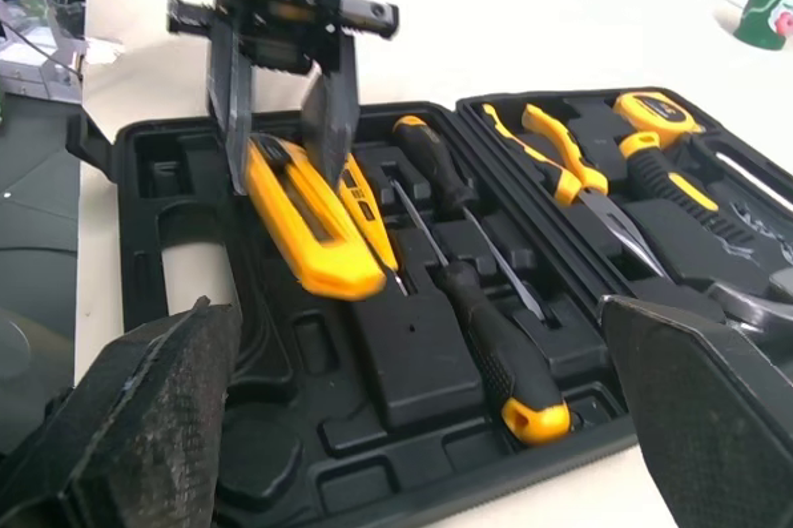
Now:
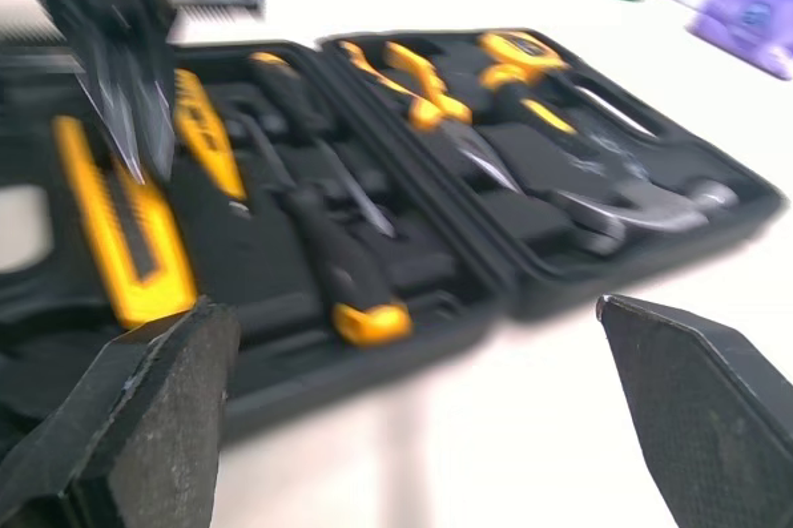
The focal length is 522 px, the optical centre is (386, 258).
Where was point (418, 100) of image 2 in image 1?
[559, 170]
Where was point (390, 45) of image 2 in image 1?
[528, 108]
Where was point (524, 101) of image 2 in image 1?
[666, 174]
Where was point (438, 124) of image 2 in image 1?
[581, 198]
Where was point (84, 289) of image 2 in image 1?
[273, 367]
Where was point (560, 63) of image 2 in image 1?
[700, 129]
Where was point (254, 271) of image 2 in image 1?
[419, 354]
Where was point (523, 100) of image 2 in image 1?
[665, 172]
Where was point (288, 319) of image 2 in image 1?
[453, 407]
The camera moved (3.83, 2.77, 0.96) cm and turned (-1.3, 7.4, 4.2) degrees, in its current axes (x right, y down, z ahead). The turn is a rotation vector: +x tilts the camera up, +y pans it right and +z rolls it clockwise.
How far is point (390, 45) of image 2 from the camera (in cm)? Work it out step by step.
Match in image 1: (528, 108)
Lens distortion: small
With the camera's turn undone = (528, 108) rotated by (1.3, -7.4, -4.2) degrees = (447, 92)
Parallax in x = 447 - 390 = 57 px
Pixels from centre = 447 - 386 = 61 px
Depth = (focal length * move right - pixels from centre * move ahead) / parallax = (522 * 3.83 - 61 * 0.96) / 57 = (1999.26 - 58.56) / 57 = 1940.7 / 57 = 34.0 cm
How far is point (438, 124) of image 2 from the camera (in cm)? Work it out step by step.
Match in image 1: (581, 198)
Lens distortion: small
With the camera's turn undone = (581, 198) rotated by (1.3, -7.4, -4.2) degrees = (503, 177)
Parallax in x = 503 - 438 = 65 px
Pixels from centre = 503 - 386 = 117 px
Depth = (focal length * move right - pixels from centre * move ahead) / parallax = (522 * 3.83 - 117 * 0.96) / 65 = (1999.26 - 112.32) / 65 = 1886.94 / 65 = 29.0 cm
